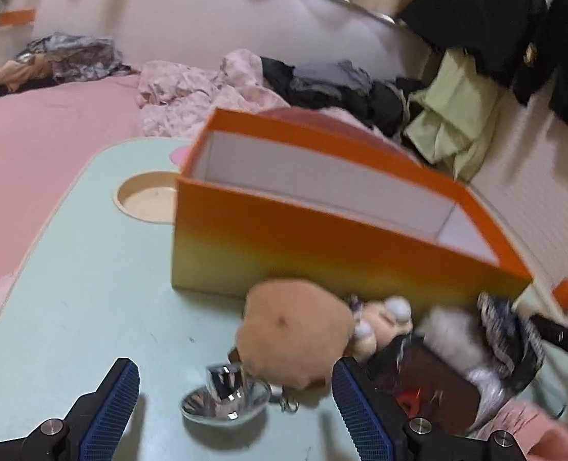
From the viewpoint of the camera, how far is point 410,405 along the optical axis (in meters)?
0.112

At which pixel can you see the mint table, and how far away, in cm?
(92, 319), 13.3 cm

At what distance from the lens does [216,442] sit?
4.16 inches

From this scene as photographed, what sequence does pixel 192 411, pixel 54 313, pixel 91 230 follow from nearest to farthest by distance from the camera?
pixel 192 411, pixel 54 313, pixel 91 230

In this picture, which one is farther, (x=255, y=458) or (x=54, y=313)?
(x=54, y=313)

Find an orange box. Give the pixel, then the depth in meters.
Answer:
(338,233), 0.146 meters

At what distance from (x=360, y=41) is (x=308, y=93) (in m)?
0.566

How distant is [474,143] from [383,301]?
1107 millimetres

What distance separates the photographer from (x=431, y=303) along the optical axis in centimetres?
17.8

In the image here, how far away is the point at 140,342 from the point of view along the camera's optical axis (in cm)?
13.2

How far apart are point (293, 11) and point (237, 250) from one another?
139.9 centimetres

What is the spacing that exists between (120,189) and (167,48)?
1250 millimetres

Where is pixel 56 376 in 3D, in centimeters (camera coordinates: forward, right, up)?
(10.2, -10.1, -6.3)

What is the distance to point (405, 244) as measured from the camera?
15.0cm

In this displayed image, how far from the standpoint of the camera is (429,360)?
0.407 feet

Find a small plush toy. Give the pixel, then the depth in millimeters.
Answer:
(381, 322), 153 millimeters

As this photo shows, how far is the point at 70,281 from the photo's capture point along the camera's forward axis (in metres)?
0.146

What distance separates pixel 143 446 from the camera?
9.4 cm

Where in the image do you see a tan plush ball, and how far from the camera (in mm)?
(295, 334), 128 mm

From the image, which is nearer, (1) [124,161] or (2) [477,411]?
(2) [477,411]

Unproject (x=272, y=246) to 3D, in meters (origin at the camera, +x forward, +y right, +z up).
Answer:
(0.150, -0.005, -0.008)
